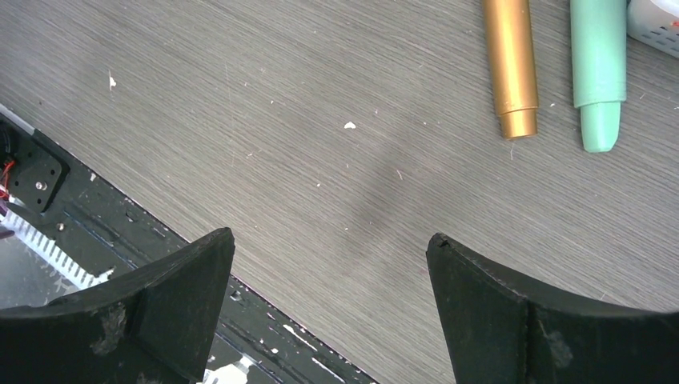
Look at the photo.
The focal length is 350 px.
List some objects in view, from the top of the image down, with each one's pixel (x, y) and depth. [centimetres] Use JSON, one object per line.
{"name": "bronze metallic marker", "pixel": [508, 22], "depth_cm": 26.2}
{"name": "mint green marker", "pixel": [598, 27], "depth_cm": 24.7}

